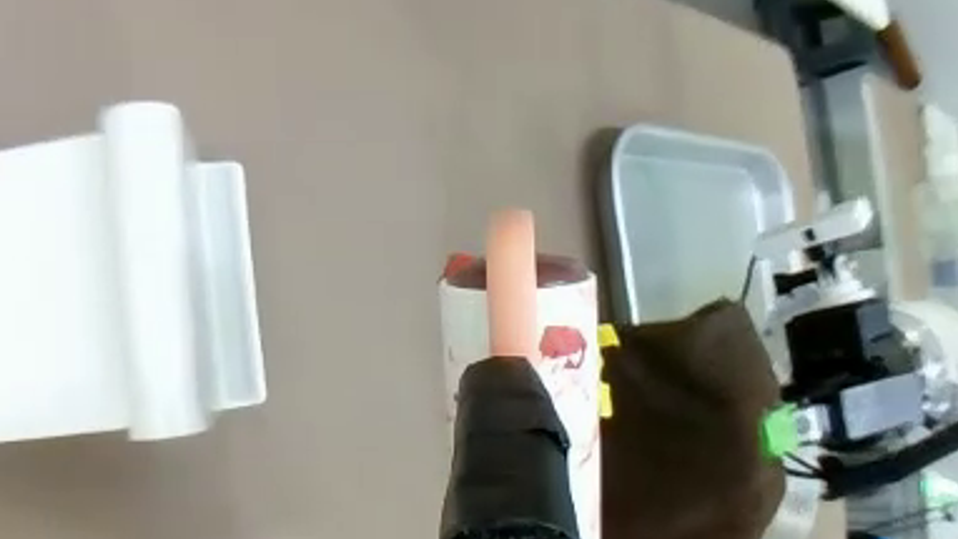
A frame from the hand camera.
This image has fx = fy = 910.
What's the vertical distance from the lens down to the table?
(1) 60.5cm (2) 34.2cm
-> (2) 34.2cm
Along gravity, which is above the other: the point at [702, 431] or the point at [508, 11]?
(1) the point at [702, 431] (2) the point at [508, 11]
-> (1) the point at [702, 431]
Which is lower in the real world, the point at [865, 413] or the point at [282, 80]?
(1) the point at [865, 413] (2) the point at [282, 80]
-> (2) the point at [282, 80]
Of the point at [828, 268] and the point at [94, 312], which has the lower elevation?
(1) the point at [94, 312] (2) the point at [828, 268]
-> (1) the point at [94, 312]
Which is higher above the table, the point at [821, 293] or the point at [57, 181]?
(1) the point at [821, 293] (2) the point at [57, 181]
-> (1) the point at [821, 293]
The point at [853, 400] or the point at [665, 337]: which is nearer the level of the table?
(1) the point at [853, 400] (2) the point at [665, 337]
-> (2) the point at [665, 337]
